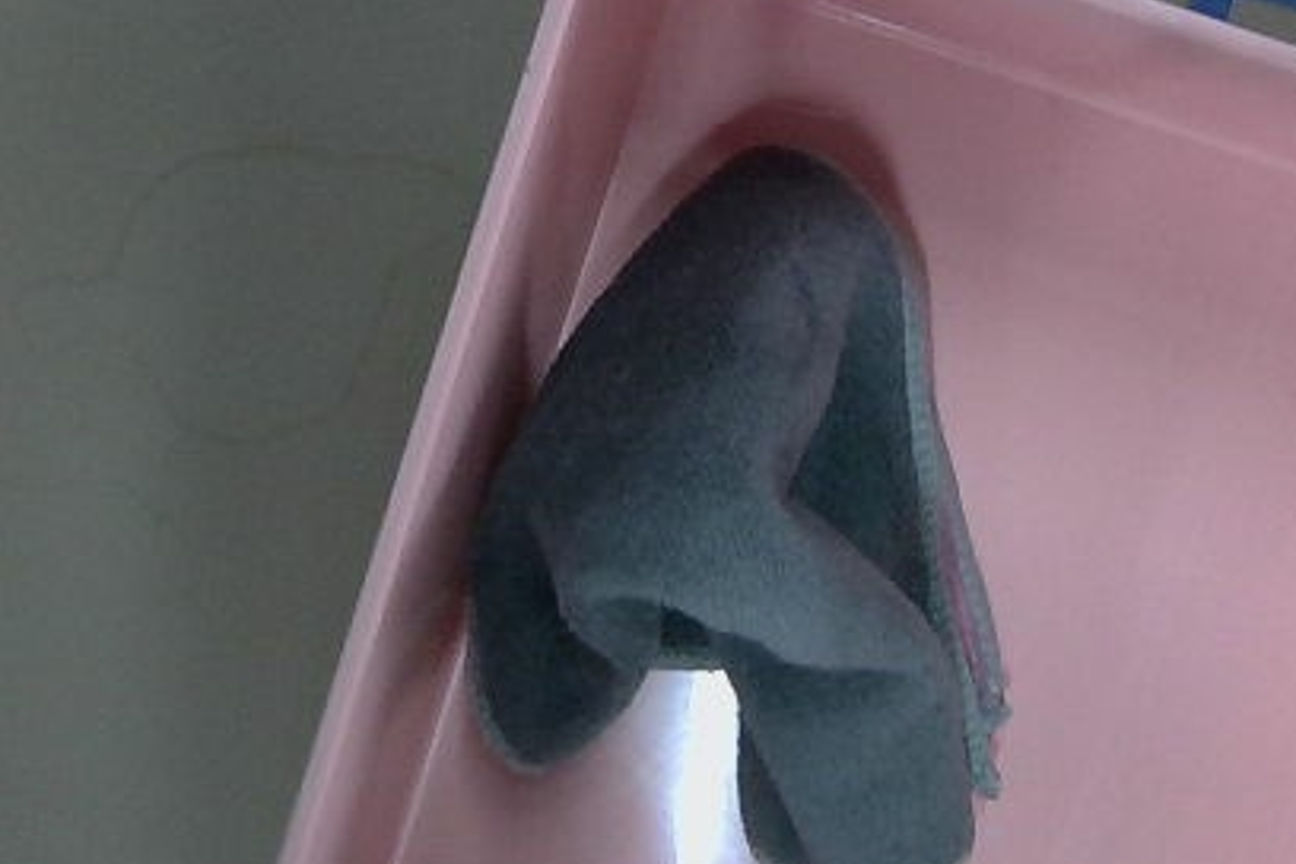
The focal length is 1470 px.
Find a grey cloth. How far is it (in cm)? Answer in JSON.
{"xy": [722, 493], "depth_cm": 26.3}
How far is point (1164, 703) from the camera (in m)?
0.355
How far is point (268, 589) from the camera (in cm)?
34.6
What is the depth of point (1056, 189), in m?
0.344
